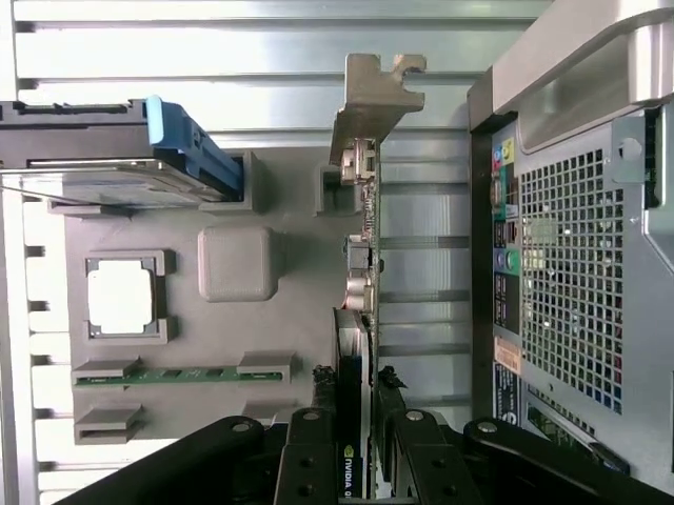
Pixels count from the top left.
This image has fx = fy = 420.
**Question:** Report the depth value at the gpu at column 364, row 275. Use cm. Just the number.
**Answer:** 15.2

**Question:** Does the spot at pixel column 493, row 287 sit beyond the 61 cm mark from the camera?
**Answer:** nope

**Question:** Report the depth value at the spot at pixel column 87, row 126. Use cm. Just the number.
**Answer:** 14.5

